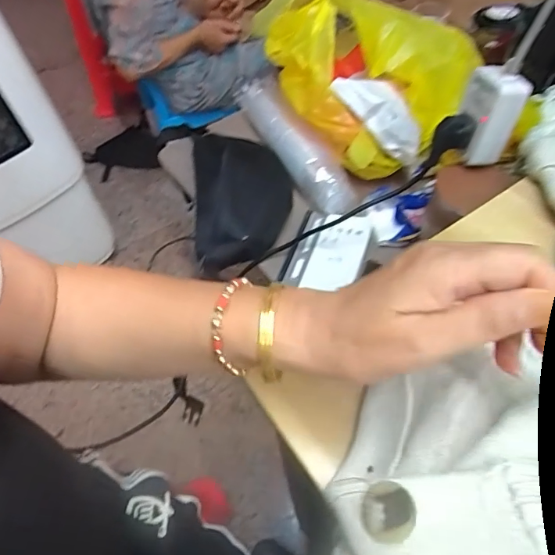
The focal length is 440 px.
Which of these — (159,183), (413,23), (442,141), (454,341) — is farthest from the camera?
(159,183)

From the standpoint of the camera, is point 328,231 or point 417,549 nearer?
point 417,549

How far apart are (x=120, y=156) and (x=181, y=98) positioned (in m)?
0.46

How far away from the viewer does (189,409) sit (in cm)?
68.4

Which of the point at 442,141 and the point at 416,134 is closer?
the point at 442,141

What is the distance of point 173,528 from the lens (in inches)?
13.46

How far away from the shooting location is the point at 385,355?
203 millimetres

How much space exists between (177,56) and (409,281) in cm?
117.2

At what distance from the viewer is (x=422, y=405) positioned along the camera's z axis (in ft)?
0.92

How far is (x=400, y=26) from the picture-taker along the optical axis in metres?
0.58

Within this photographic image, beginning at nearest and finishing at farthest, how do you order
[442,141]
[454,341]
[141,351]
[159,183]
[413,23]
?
[454,341], [141,351], [442,141], [413,23], [159,183]

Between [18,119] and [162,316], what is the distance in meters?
0.79

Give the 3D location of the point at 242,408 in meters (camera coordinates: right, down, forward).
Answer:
(-0.082, 0.310, 1.051)

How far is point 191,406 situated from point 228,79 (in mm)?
902

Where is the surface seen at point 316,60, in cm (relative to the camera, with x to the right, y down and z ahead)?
(4.9, -27.1, 55.5)

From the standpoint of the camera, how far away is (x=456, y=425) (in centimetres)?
25.8

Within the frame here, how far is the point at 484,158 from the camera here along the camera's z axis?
0.48m

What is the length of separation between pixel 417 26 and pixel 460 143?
0.22 m

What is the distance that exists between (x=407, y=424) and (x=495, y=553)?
3.56 inches

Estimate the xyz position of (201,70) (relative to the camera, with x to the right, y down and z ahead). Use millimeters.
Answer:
(-201, -544, 1171)

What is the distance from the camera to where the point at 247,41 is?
1178mm

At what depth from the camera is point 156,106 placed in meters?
1.28
